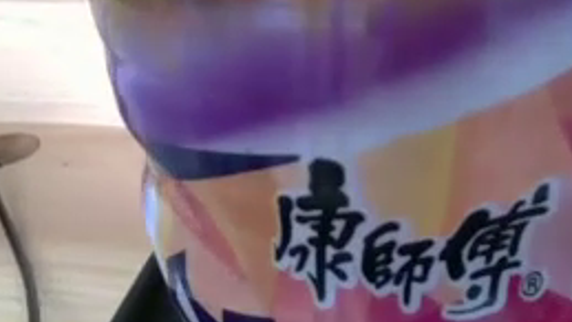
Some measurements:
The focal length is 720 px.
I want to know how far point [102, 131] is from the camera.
roughly 18.8 inches
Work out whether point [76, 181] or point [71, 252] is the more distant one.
point [76, 181]
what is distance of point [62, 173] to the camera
roughly 17.1 inches
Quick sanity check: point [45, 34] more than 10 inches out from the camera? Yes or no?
yes
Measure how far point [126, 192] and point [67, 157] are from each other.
roughly 2.6 inches
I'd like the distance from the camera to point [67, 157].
roughly 17.8 inches
